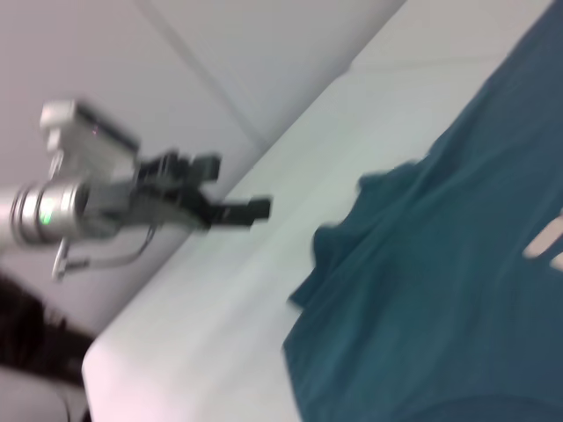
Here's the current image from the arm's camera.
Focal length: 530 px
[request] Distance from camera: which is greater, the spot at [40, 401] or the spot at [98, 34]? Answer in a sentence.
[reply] Comparing the spot at [40, 401] with the spot at [98, 34], the object at greater depth is the spot at [40, 401].
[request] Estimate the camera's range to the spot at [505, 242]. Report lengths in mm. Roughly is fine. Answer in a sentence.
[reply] The range from the camera to the spot at [505, 242] is 391 millimeters.
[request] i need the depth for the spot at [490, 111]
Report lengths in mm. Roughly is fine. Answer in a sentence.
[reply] From the look of it, the spot at [490, 111] is 512 millimeters from the camera.
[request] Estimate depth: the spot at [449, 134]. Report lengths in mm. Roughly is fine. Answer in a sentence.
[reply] The distance from the camera to the spot at [449, 134] comes out to 517 millimeters.
